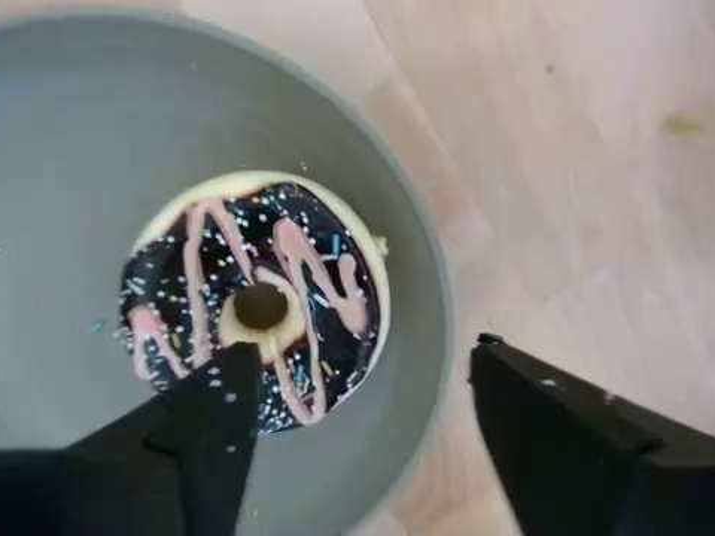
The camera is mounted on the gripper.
Prompt: Tell me the distance from the camera to the surface at x=399, y=310. Give it in mm. Leave out the unit.
Response: 176

Prompt: From where this photo was taken, how far away is the surface at x=222, y=103, in mm? Leave out the unit.
Response: 147

Prompt: What's the range from the camera to the surface at x=116, y=101, in mm? Leave out the unit.
Response: 141

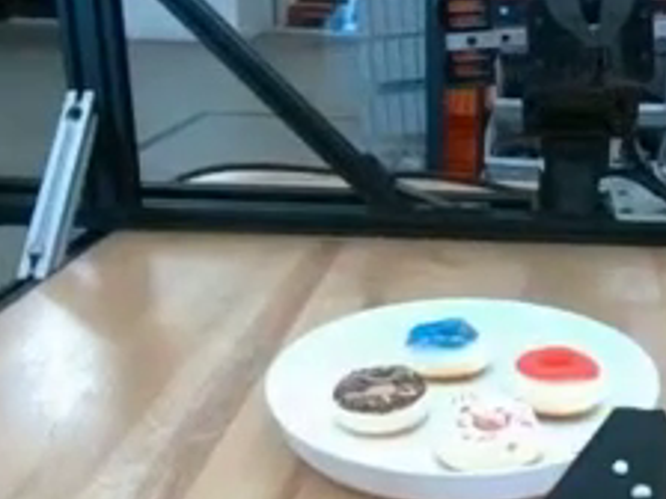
Prompt: Tell me the distance from the camera to the surface at x=417, y=476. Give it in mm. Leave out the unit.
Response: 409

Prompt: From where this photo was taken, how far away is the surface at x=120, y=337, in mm? Leave out the unit.
Response: 621

Prompt: What's the range from the camera to the surface at x=358, y=295, in mm? Leave out the unit.
Response: 663

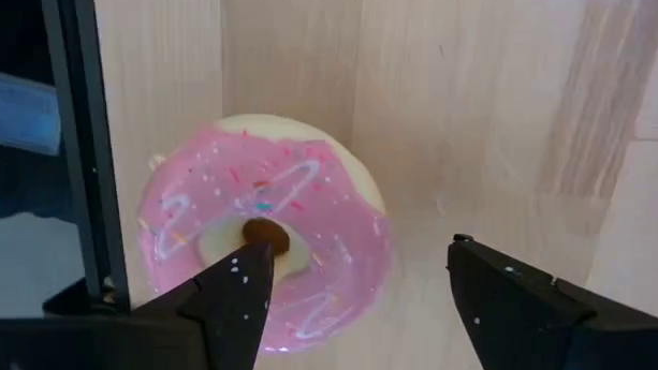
Prompt: Tell me the distance from the camera to the surface at x=553, y=78. Give it in mm. Leave out the unit.
Response: 113

Prompt: From where this photo was taken, how far away is the surface at x=70, y=37, in mm? Leave out the unit.
Response: 123

Prompt: What's the range from the camera to the surface at x=331, y=324, in mm? Leave out the unit.
Response: 113

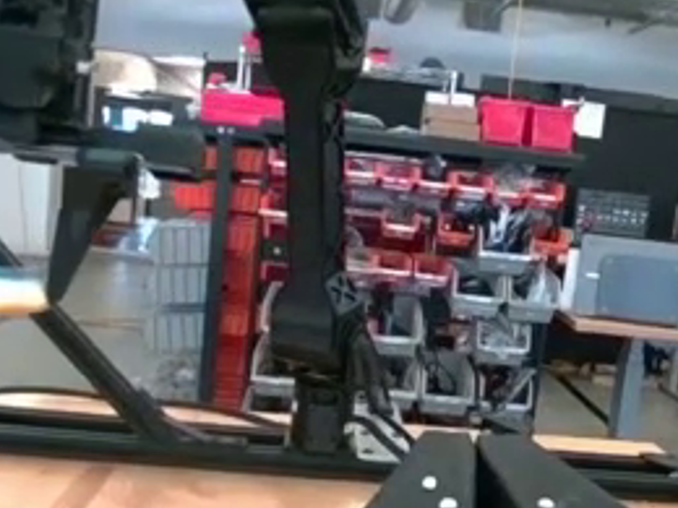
Prompt: Tell me the distance from the camera to the surface at x=486, y=27. Give it in mm. Leave out the unit.
Response: 5131

Prompt: From where this photo was taken, how far away is the surface at x=228, y=214, in mm? Leave out the unit.
Response: 2873

Prompt: What's the range from the camera to the surface at x=501, y=233, in mm? Leave out the unit.
Response: 2561

